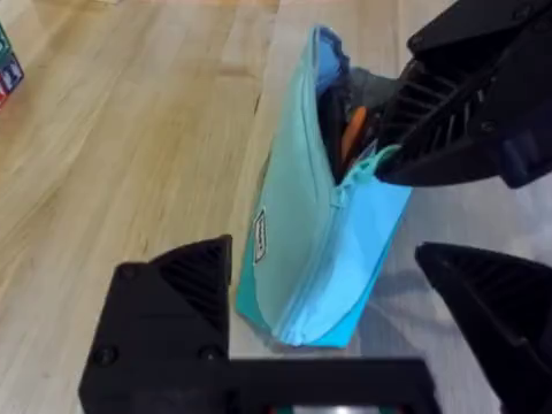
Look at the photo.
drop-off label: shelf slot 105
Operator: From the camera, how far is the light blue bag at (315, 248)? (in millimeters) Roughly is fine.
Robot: ~215mm.
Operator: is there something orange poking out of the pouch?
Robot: yes, there is
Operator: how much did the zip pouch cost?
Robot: i can't tell the price of the pouch from a photo.
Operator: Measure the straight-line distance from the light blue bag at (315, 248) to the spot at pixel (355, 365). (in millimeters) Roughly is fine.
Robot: ~119mm.
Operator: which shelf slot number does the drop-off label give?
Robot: the label gives shelf slot 105.
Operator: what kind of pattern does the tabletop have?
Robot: it has a light wood grain pattern.
